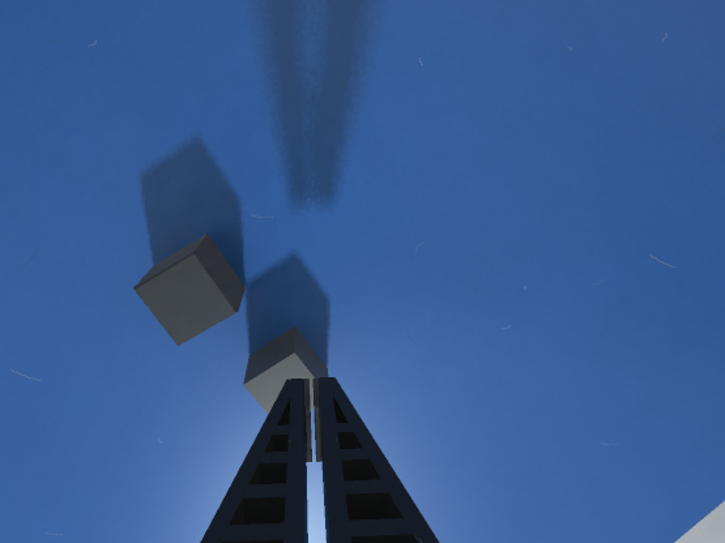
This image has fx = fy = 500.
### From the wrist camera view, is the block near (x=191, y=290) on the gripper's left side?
yep

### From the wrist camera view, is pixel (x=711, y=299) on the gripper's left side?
nope

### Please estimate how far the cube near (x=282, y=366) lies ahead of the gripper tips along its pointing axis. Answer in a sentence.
Moving straight along its axis, the tool tip reaches the level of the cube near (x=282, y=366) after 22 millimeters.

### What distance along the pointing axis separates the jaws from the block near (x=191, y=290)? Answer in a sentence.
Projected onto the approach axis, the distance from the fingertips to the block near (x=191, y=290) comes to 20 millimeters.

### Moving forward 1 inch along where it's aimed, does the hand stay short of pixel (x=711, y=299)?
yep

